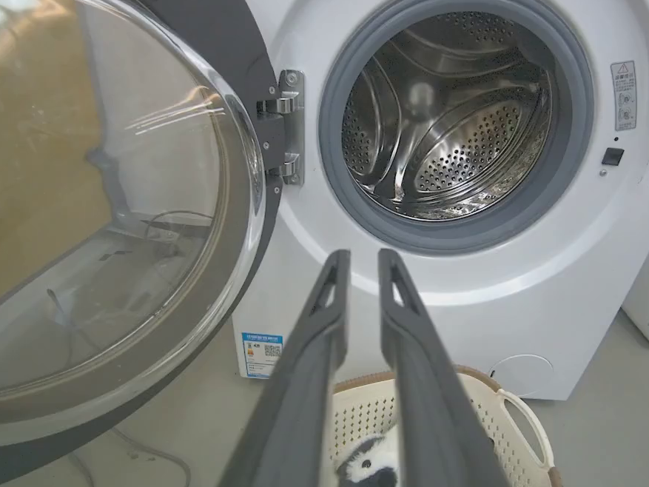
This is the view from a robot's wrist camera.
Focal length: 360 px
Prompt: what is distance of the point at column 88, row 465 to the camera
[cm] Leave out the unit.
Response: 59.1

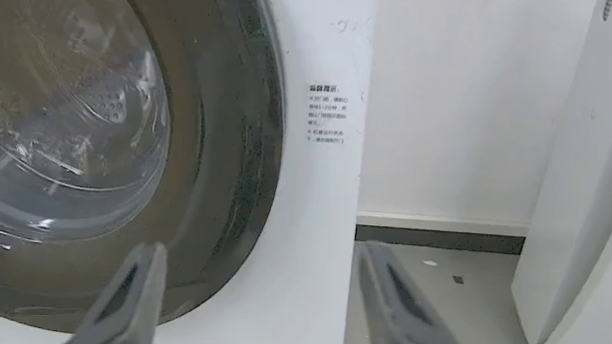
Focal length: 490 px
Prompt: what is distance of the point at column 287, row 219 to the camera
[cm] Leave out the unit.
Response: 43.9

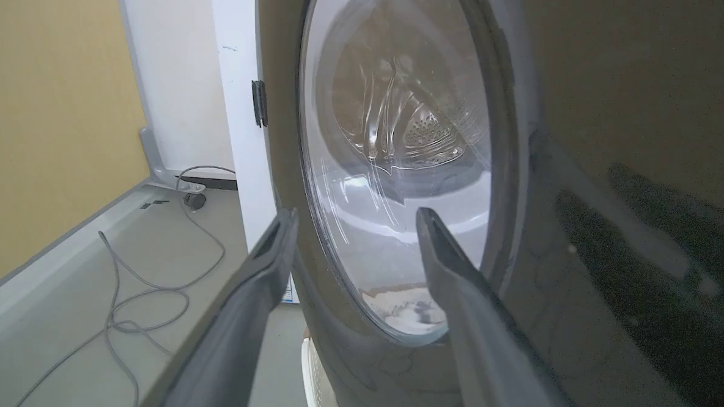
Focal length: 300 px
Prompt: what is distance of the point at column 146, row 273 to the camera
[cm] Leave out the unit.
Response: 77.5

